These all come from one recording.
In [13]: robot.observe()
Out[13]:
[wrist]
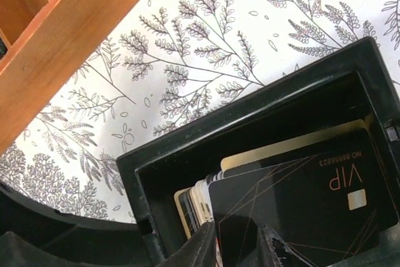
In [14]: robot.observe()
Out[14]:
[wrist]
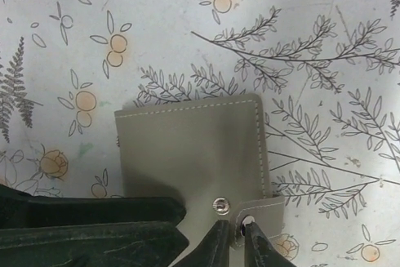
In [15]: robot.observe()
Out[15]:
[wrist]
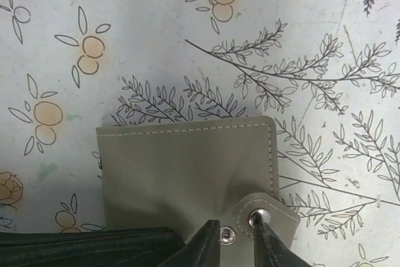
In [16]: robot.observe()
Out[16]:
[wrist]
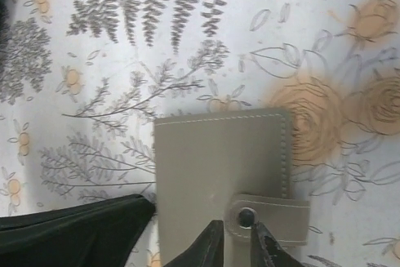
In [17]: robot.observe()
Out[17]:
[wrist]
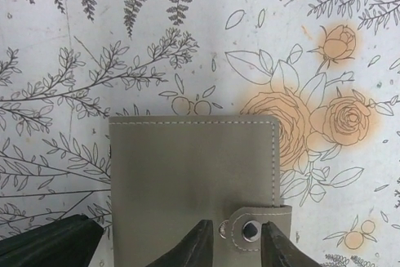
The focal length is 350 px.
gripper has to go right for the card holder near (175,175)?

no

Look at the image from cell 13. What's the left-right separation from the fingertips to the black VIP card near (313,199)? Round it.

right 0.03 meters

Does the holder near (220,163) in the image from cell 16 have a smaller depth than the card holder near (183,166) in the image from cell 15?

no

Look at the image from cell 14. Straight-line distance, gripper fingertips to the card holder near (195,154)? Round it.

0.05 meters

